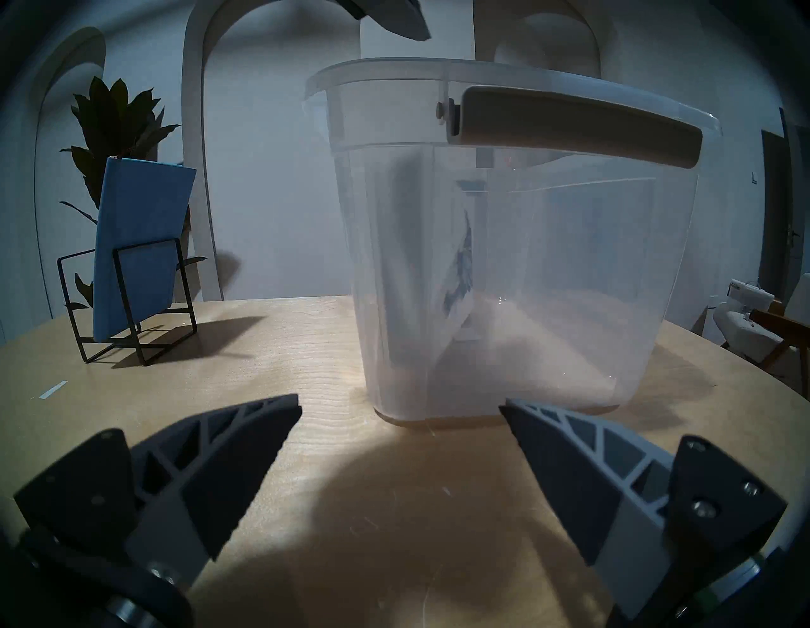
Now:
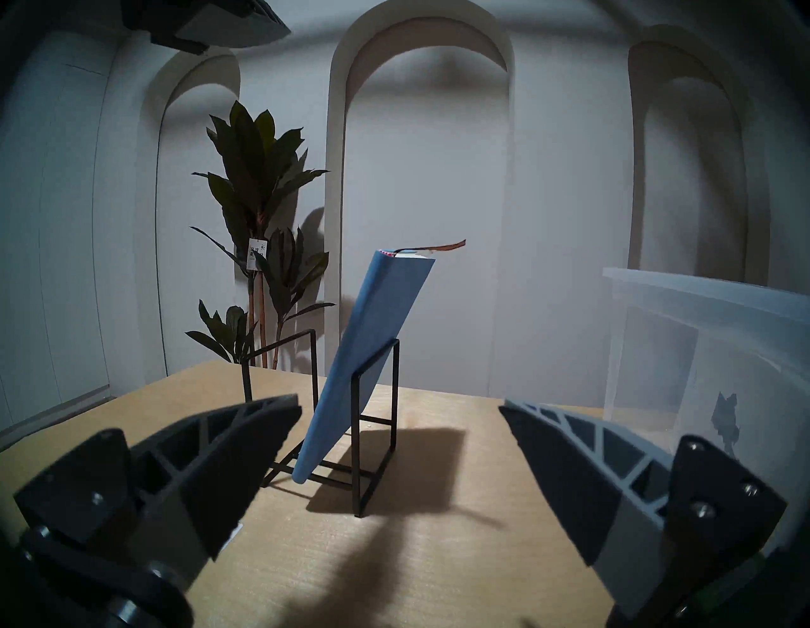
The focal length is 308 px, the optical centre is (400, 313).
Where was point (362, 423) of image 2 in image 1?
[180, 323]
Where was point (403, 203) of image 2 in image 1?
[265, 150]
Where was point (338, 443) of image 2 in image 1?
[153, 335]
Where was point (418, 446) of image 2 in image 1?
[219, 329]
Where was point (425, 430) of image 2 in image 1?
[231, 319]
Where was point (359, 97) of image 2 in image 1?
[216, 53]
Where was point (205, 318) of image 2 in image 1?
[81, 289]
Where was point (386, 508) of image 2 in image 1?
[169, 360]
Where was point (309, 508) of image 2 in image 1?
[114, 367]
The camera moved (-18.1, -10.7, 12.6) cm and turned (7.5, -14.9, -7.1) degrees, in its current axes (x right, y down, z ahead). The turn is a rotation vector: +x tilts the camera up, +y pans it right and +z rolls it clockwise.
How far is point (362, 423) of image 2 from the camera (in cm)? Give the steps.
In image 1: (180, 323)
Lens distortion: too large to triangulate
Depth by eye ≈ 42.5 cm
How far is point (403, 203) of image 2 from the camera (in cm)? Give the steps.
In image 1: (265, 150)
Lens distortion: too large to triangulate
Depth by eye ≈ 146.9 cm
